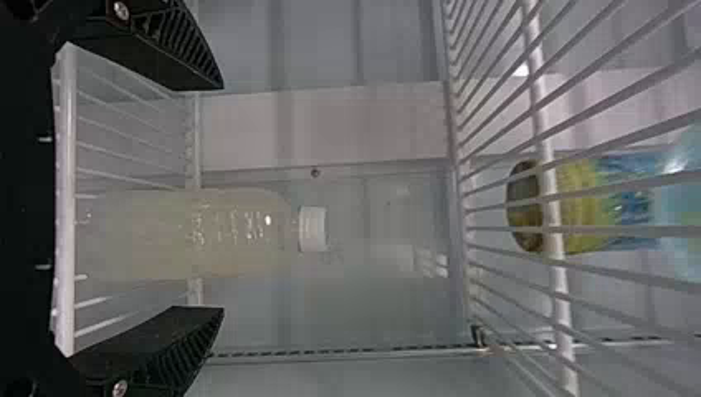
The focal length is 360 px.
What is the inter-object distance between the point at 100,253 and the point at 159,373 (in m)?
0.142

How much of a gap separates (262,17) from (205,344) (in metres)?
0.378

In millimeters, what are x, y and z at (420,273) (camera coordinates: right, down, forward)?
(70, 84, 391)

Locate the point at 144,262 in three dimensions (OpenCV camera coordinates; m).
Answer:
(-0.134, 0.041, 0.227)

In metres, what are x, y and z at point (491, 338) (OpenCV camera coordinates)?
(0.122, 0.127, 0.321)

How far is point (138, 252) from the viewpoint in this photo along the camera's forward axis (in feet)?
0.740

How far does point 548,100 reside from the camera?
0.615 ft

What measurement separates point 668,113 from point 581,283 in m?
0.198

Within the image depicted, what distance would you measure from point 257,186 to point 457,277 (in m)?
0.242

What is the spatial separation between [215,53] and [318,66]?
0.120 metres

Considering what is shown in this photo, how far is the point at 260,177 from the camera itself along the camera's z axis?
1.300 feet

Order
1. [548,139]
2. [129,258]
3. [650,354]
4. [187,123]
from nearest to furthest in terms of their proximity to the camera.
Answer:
[548,139] < [129,258] < [650,354] < [187,123]

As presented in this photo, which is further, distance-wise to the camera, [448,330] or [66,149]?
[448,330]

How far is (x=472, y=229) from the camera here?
34.1cm

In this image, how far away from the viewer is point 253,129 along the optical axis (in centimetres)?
38.6

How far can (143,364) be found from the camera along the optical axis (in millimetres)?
115

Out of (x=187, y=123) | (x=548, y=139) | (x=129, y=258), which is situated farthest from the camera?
(x=187, y=123)

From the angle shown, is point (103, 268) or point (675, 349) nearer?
point (103, 268)

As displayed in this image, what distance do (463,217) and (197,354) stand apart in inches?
10.79

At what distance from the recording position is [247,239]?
23.0 cm

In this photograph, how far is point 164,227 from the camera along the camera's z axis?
0.738ft

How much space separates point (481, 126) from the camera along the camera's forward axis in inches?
11.53
